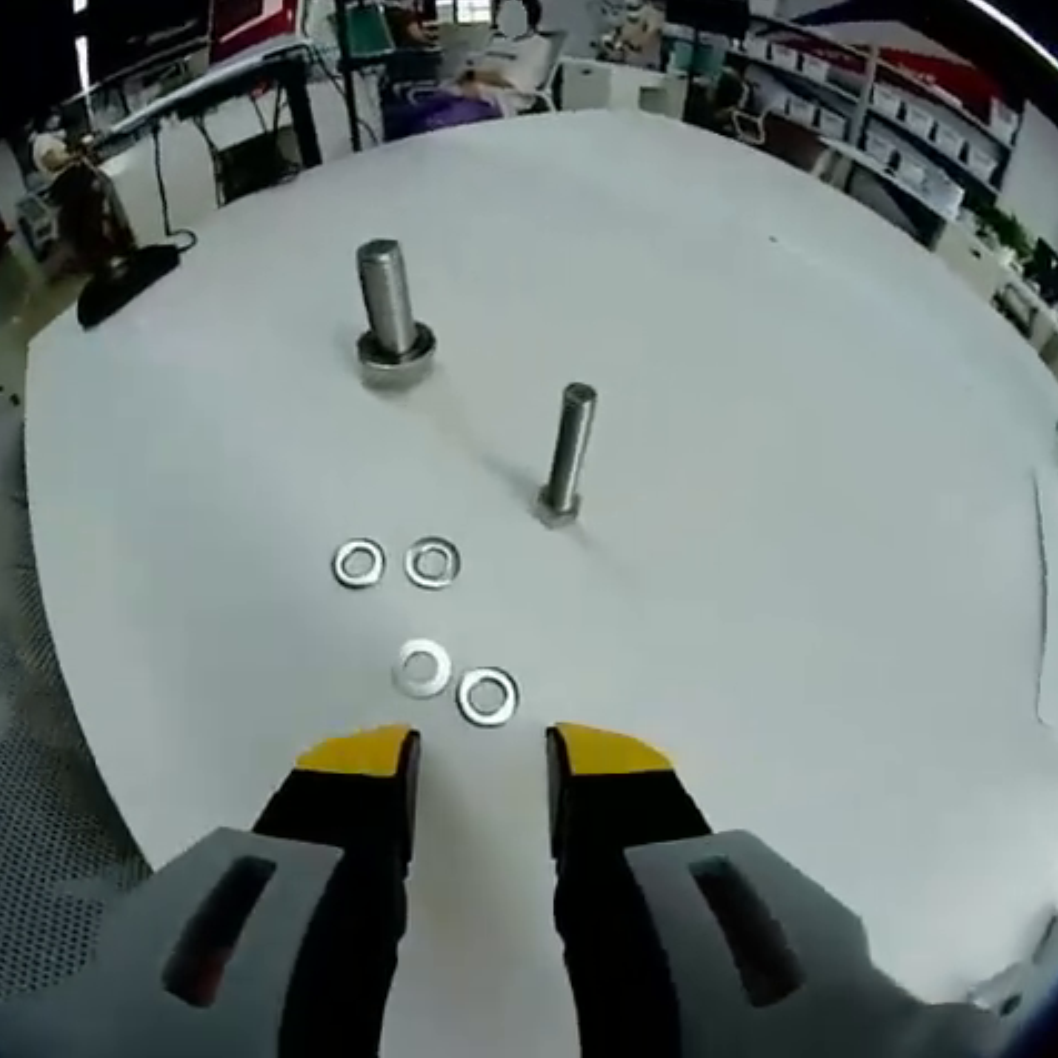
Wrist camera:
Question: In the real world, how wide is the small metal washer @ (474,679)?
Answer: roughly 0.8 inches

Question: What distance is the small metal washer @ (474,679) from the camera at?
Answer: roughly 5.6 inches

